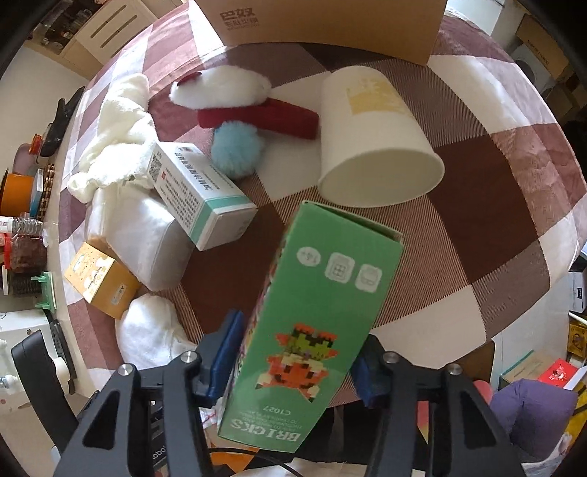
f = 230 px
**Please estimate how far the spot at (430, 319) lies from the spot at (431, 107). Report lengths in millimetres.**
170 mm.

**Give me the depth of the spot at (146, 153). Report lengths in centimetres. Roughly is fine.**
14 cm.

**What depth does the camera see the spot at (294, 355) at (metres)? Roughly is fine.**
0.08 m.

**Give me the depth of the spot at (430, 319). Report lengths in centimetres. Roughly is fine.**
13 cm.

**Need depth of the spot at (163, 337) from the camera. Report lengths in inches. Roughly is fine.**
6 in.

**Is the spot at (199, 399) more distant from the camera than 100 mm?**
No.

